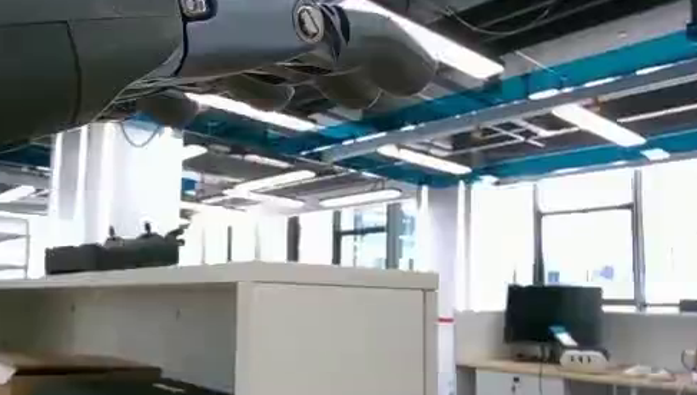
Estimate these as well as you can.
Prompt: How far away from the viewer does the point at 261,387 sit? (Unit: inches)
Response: 16.3 in

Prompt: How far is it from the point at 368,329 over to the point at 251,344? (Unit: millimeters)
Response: 108 mm

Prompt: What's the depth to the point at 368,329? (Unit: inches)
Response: 19.0 in

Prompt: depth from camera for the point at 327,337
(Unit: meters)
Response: 0.457 m

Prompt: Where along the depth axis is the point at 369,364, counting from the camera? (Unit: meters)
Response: 0.482 m

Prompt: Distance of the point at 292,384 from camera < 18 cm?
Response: no

